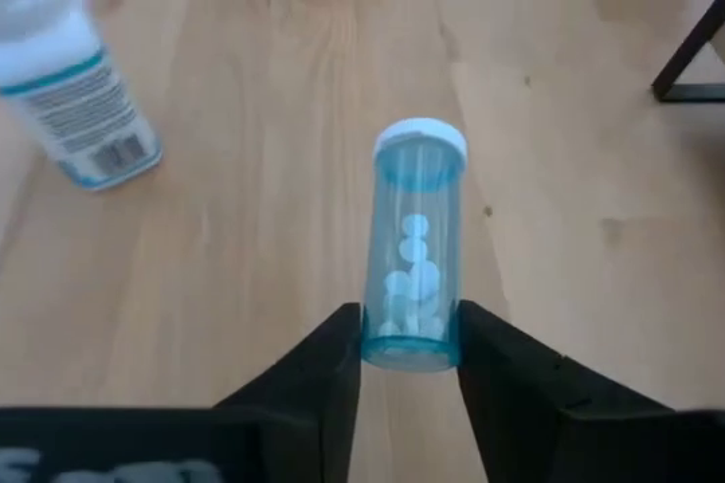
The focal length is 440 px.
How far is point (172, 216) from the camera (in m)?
0.175
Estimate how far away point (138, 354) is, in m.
0.148
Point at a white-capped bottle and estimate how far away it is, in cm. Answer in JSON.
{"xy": [28, 44], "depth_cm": 12.7}
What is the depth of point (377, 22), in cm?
23.9
